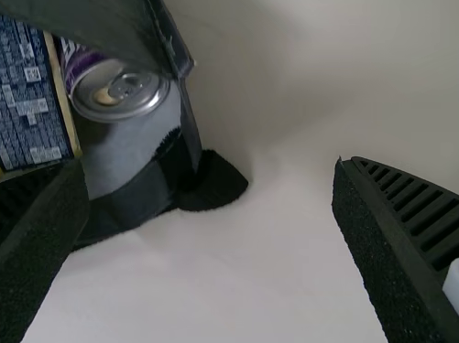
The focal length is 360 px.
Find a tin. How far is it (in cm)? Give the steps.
Location: (110, 91)
Edges: (62, 73), (154, 108)
Apparent span = √((154 - 62)² + (108 - 73)²) = 98 px
Actual span ≈ 5.6 cm
Distance = focal length × actual span / apparent span = 360 × 5.6 / 98 = 20.6 cm
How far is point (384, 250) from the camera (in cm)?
7.9
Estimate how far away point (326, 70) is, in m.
0.19
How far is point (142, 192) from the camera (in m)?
0.22
